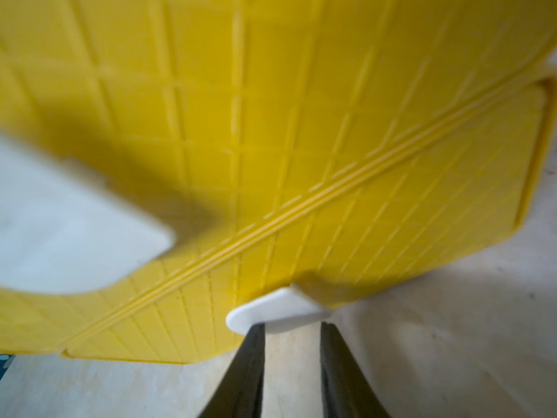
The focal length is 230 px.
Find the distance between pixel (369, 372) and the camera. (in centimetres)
10.1 cm
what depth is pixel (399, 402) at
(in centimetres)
9.1 cm
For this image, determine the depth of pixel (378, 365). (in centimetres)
10.0 cm
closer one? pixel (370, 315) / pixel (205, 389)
pixel (370, 315)
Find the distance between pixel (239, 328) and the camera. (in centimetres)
10.0 cm
